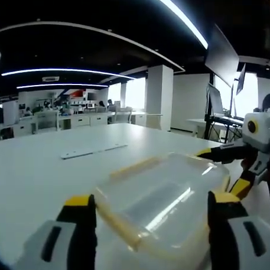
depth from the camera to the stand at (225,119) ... 0.7 meters
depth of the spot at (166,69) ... 4.1 meters
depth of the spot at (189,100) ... 4.4 meters
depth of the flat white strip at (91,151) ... 0.5 meters
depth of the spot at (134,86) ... 5.9 meters
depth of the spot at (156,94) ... 4.4 meters
